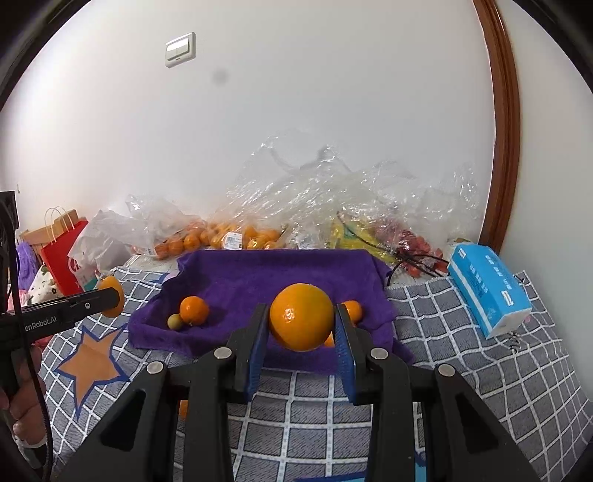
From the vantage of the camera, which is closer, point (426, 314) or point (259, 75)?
point (426, 314)

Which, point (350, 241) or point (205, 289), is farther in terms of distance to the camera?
point (350, 241)

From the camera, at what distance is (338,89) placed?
38.0 cm

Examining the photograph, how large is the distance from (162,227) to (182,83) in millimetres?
357

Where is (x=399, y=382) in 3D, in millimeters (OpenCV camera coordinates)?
(32, 42, 60)

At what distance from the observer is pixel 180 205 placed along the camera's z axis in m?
0.541

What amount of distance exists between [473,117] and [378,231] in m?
0.393

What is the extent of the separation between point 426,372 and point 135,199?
516 millimetres

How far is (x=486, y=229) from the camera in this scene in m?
0.468

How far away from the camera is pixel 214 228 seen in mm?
511

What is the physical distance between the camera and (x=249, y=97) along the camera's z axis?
0.401 metres

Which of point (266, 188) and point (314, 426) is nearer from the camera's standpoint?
point (314, 426)

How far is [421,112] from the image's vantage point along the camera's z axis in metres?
0.378

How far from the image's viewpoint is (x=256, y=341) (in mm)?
88

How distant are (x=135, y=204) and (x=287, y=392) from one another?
0.432 meters

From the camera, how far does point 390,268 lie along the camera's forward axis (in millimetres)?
355

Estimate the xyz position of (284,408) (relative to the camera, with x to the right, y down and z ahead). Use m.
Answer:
(-0.017, 0.159, 0.195)

